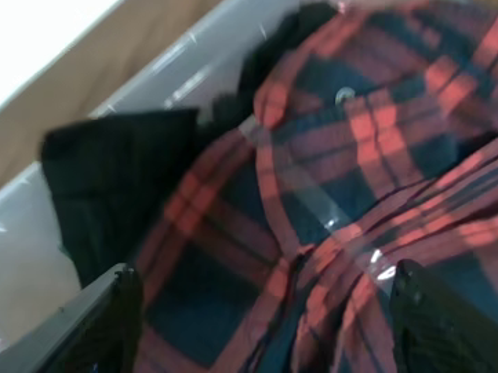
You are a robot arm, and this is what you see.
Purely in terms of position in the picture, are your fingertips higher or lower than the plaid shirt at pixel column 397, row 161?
lower
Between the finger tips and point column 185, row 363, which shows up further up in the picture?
the finger tips
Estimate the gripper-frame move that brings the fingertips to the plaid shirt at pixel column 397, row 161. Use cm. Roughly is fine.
8 to the right, then 6 down, then 15 forward
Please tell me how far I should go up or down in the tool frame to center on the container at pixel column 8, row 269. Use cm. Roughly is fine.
17 down
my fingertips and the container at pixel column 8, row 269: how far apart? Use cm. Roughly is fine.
30
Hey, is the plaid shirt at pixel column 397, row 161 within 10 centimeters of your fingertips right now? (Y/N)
N
